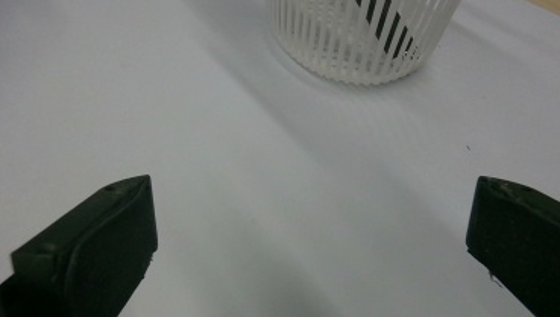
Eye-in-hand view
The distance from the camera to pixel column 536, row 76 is 0.226 m.
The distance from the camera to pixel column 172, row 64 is 0.241 m.
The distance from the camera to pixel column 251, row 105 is 0.218 m.
